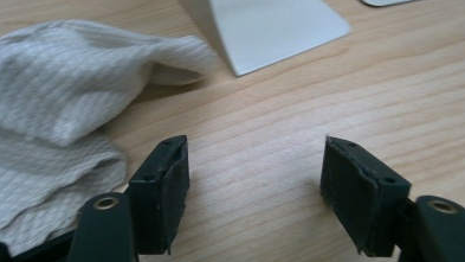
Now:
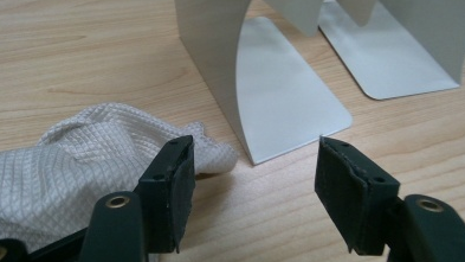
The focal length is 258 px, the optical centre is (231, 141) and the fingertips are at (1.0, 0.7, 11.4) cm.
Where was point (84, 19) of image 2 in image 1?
out of view
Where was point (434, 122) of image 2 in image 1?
[448, 24]
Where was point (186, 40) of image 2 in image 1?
out of view
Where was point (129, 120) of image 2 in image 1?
[91, 34]
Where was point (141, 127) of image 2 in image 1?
[104, 42]
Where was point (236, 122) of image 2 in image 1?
[216, 38]
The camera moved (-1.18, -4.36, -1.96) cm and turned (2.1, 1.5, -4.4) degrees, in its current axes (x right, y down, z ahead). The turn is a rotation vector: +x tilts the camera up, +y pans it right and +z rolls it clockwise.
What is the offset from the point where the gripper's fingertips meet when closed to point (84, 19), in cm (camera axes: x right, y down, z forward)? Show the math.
In image 1: out of view, so can't triangulate
Depth by eye ~ 22.6 cm
Right of the camera ~ -13.0 cm
Down from the camera ~ -10.8 cm
From the fingertips = (right, down, depth) - fingertips = (-13.0, -10.8, 22.6) - (1.0, 0.7, 11.4) = (-14.0, -11.5, 11.2) cm
Between the fingers? no
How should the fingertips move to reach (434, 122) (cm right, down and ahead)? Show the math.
In image 1: (448, 24)
Lens distortion: small
Corrected for the turn = (448, 24) rotated by (-2.1, -1.5, 4.4) degrees = (441, 54)
Shift in y = 54 - 122 = -68 px
Pixels from centre = 54 - 141 = -87 px
Depth = (focal length * move down - pixels from centre * move ahead) / shift = (258 * (-4.36) - (-87) * (-1.96)) / (-68) = (-1124.88 - 170.52) / (-68) = -1295.4 / (-68) = 19.1 cm
Right of the camera ~ 15.3 cm
Down from the camera ~ -1.4 cm
From the fingertips = (right, down, depth) - fingertips = (15.3, -1.4, 19.1) - (1.0, 0.7, 11.4) = (14.3, -2.1, 7.7) cm
Between the fingers? no
